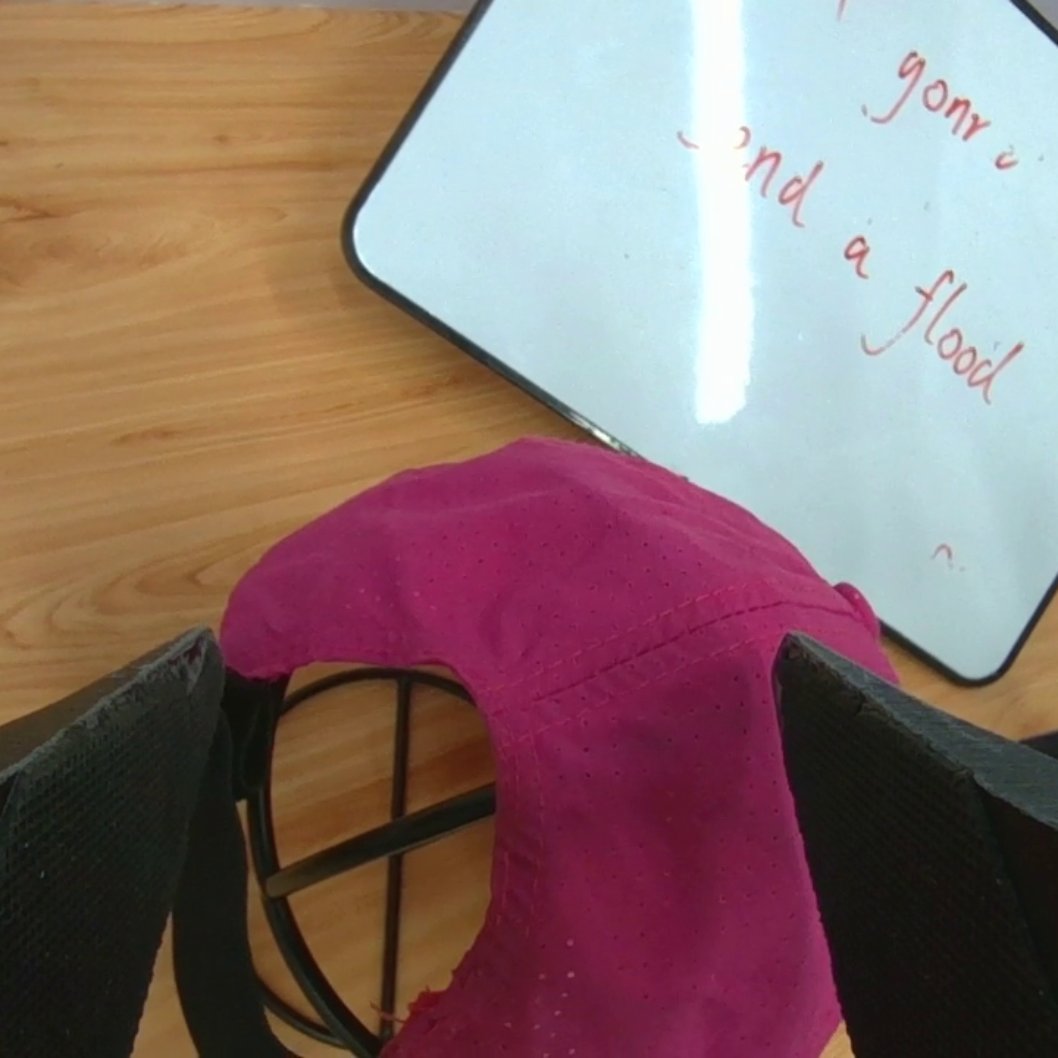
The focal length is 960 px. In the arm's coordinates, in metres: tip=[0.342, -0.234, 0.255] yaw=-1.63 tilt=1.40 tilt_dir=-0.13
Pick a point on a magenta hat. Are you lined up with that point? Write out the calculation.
Magenta hat: at (535, 567)
Where the gripper would land if it went straight down: (278, 886)
Error right in the picture ≈ 0.012 m
Error up in the picture ≈ 0.025 m
Picture right, in the arm's axes = (cos(yaw), sin(yaw)) = (cos(-1.63), sin(-1.63)) = (-0.059, -0.998)
Picture up, in the arm's axes = (-sin(yaw), cos(yaw)) = (0.998, -0.059)
Move = error right * picture right + error up * picture up = 0.012 * (-0.059, -0.998) + 0.025 * (0.998, -0.059) = (0.024, -0.013) m
Target = tip + move = (0.342, -0.234) + (0.024, -0.013) = (0.366, -0.247) m
Distance to move = sqrt(0.024^2 + (-0.013)^2) = 0.027 m
Lined up (within 0.02 m)? 0.027 >= 0.02, so no
